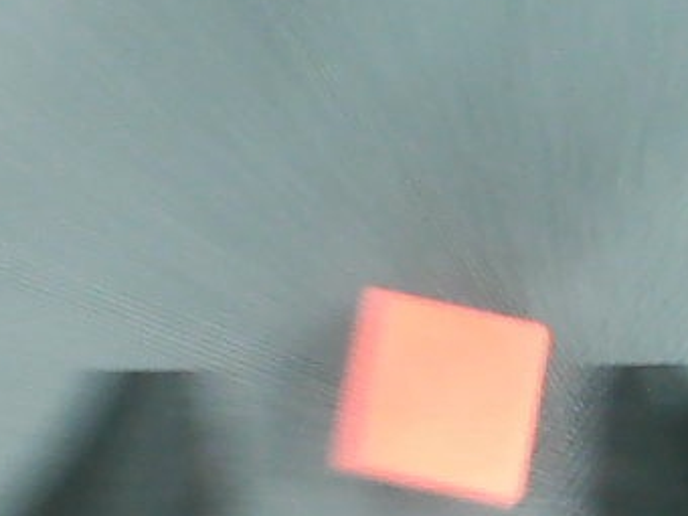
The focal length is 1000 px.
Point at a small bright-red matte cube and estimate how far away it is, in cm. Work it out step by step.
Position in the image: (440, 405)
Opposite edges: (424, 487), (462, 305)
Apparent span = √((462 − 424)² + (487 − 305)²) = 186 px
True span ≈ 3.8 cm
Depth = focal length × true span / apparent span = 1000 × 3.8 / 186 = 20.4 cm
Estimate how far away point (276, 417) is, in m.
0.238
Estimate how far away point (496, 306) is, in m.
0.240
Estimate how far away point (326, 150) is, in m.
0.247
